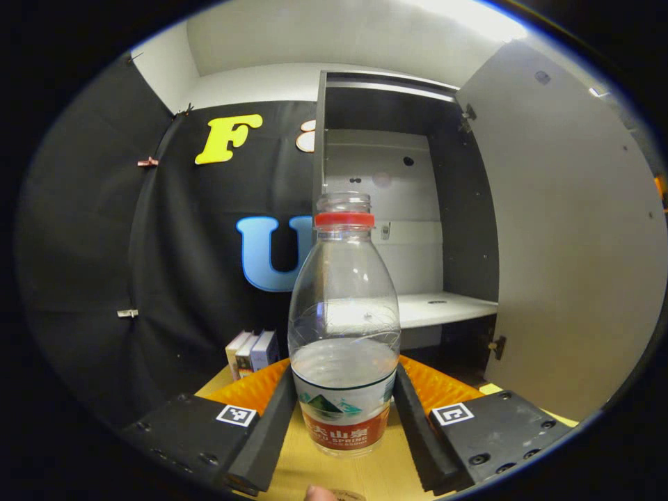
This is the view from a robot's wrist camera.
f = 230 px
Q1. From where this photo was taken, how far away is the cabinet at (386, 209)? Round it.
A1. ~63 cm

Q2. I want to know how far the spot at (489, 298) is from the cabinet at (386, 209). Round it.
A2. ~40 cm

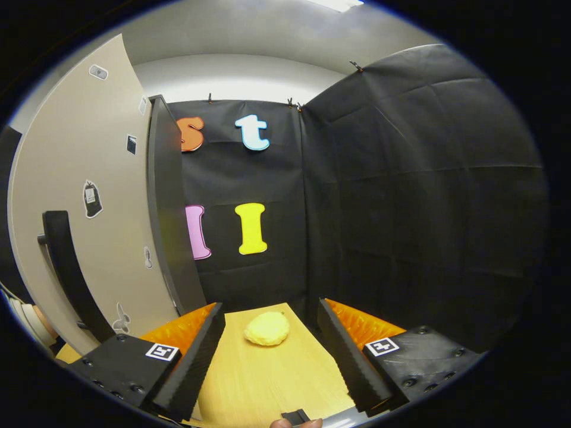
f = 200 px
Q3. From where this photo was taken, how far away is the small round yellow coaster at (267, 328)? Round it.
A3. ~47 cm

Q4. I want to know how far the small round yellow coaster at (267, 328) is from the spot at (197, 275). Round it.
A4. ~29 cm

